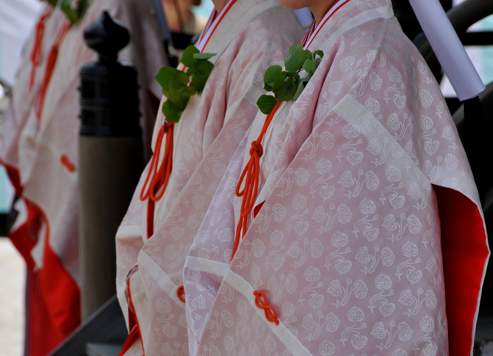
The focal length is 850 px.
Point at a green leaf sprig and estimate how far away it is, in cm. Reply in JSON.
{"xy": [184, 82], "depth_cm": 170.3}
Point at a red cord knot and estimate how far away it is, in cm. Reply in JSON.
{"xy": [250, 181], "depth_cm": 144.2}
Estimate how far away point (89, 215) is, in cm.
226.5
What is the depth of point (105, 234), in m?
2.249
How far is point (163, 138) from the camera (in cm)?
179.0
